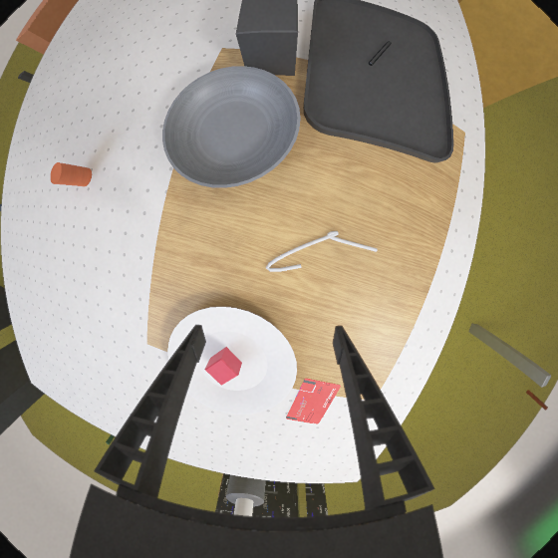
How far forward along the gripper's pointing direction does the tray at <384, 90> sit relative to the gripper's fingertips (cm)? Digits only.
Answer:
17.1
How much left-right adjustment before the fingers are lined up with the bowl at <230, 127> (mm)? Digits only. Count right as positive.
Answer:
-48
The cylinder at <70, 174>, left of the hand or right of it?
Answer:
left
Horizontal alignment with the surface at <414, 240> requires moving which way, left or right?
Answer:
right
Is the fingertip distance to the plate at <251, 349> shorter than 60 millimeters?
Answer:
No.
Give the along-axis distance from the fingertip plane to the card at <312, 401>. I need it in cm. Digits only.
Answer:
6.7
